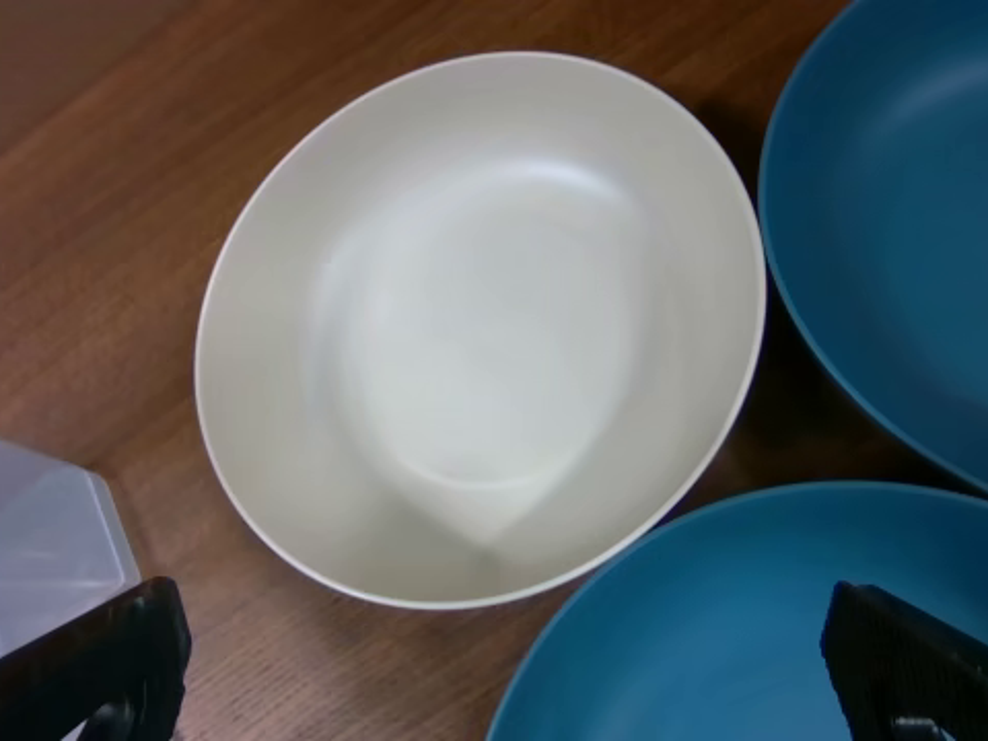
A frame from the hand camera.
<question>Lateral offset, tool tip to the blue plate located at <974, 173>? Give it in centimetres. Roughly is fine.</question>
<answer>right 16 cm</answer>
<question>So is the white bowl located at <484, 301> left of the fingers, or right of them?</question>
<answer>left</answer>
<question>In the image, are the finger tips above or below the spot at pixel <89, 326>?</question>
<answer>below</answer>
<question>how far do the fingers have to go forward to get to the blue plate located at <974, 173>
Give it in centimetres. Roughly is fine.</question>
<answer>about 18 cm</answer>
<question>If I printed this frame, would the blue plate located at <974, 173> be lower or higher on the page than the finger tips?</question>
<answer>higher</answer>
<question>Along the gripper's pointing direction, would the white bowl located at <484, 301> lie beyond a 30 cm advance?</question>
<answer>no</answer>
